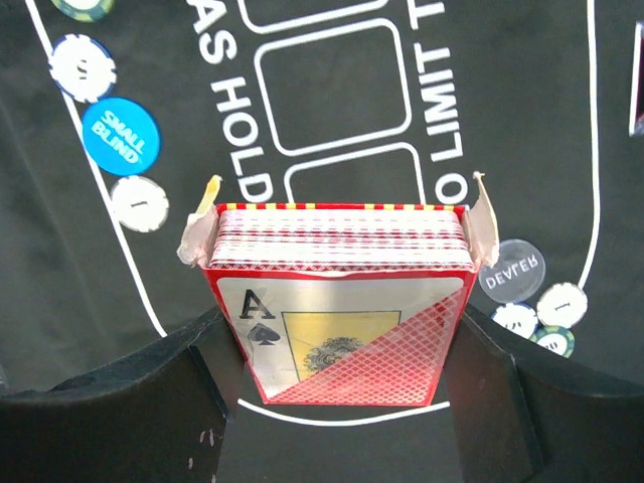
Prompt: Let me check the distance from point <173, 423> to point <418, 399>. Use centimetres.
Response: 9.1

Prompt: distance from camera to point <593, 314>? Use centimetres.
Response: 33.2

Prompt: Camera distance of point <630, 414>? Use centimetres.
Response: 4.5

